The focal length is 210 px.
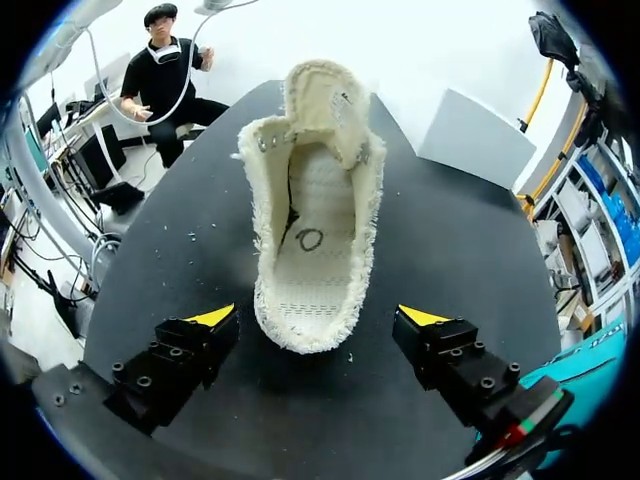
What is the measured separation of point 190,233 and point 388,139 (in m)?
0.35

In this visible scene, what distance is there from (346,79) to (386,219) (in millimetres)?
150

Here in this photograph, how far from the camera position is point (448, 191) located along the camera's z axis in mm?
278

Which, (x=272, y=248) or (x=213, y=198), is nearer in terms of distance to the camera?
(x=272, y=248)

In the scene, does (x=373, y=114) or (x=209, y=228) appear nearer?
(x=209, y=228)

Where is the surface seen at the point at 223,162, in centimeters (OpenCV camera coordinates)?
(-13.0, -10.0, 24.9)

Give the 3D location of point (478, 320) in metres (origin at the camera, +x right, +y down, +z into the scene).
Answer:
(0.164, 0.087, 0.161)

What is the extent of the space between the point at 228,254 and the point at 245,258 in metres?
0.02

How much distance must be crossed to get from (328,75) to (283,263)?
0.15m

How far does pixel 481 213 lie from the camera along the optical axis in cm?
26.3

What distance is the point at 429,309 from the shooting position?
166 mm

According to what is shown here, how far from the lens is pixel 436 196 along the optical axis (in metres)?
0.26

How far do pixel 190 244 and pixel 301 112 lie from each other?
0.510ft

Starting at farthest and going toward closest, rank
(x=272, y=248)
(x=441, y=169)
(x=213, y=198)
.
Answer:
(x=441, y=169)
(x=213, y=198)
(x=272, y=248)

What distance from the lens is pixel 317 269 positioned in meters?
0.17

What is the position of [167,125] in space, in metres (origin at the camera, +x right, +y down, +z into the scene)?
(-0.800, -0.582, 0.770)

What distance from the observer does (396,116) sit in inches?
16.13

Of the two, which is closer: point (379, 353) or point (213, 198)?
point (379, 353)

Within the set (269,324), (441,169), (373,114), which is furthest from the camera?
(373,114)

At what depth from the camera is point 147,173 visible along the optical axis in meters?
1.21

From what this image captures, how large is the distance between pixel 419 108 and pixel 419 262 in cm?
29.5

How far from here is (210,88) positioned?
1.23m

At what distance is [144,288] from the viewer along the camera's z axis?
0.14 m
